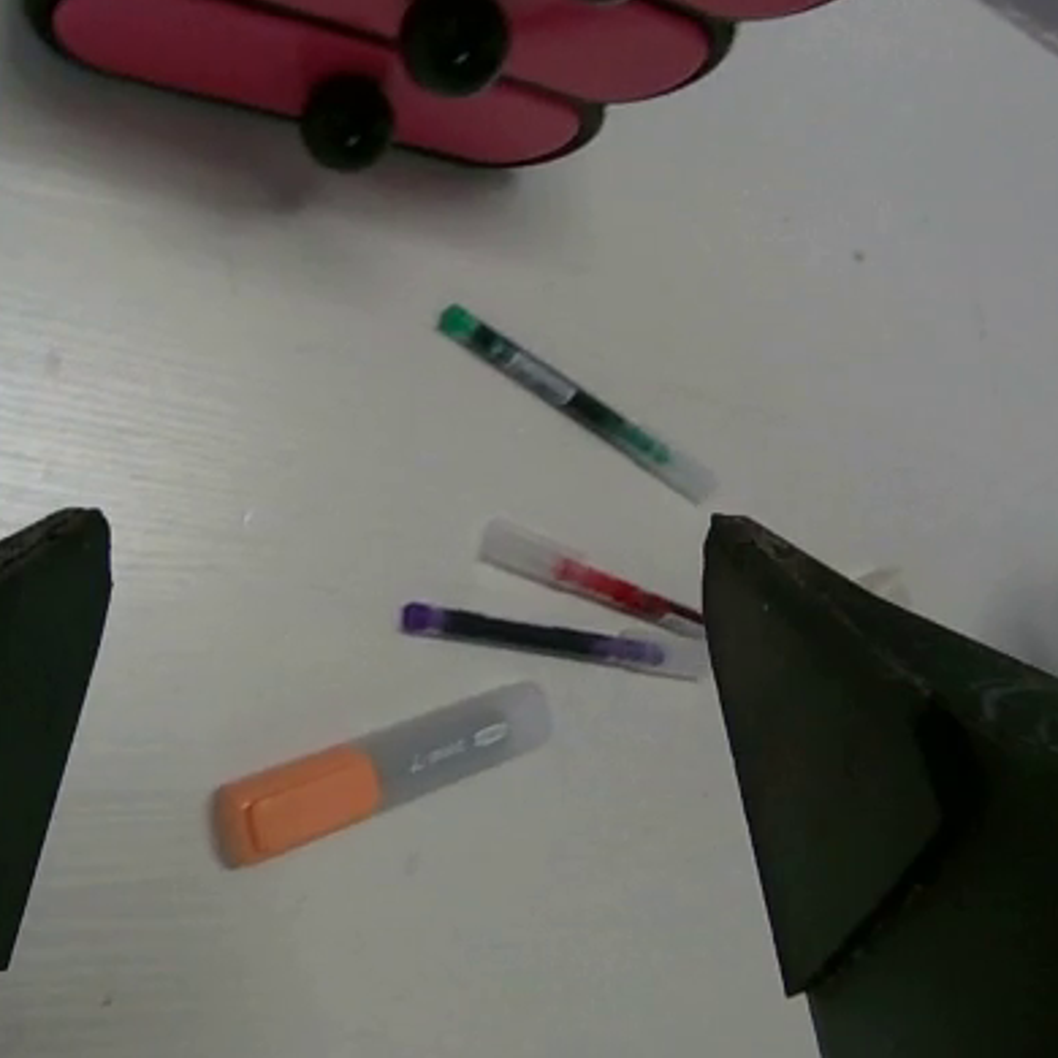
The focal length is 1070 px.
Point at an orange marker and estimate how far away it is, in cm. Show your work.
Pixel: (286, 807)
Opposite edges: (369, 736), (393, 805)
Apparent size = √((393 - 369)² + (805 - 736)²) = 73 px
Actual size ≈ 2.2 cm
Depth = focal length × actual size / apparent size = 1070 × 2.2 / 73 = 32.2 cm
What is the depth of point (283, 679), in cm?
32.6
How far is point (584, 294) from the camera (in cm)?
42.8
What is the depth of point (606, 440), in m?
0.419
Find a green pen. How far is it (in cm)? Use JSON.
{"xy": [462, 326], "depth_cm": 38.3}
